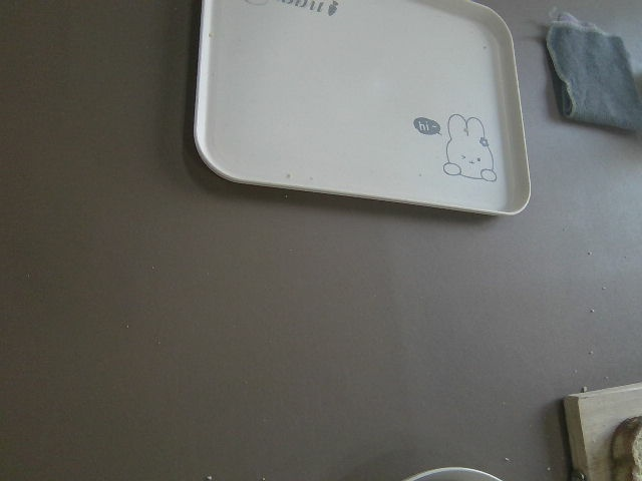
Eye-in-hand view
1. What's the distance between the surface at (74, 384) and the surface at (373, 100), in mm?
around 307 millimeters
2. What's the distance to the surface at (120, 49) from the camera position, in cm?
around 32.7 centimeters
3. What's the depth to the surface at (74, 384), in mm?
around 272 millimeters
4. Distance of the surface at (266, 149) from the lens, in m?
around 0.352 meters
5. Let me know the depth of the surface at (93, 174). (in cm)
around 30.2 centimeters
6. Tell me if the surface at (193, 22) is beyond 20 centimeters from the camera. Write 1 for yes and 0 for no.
1
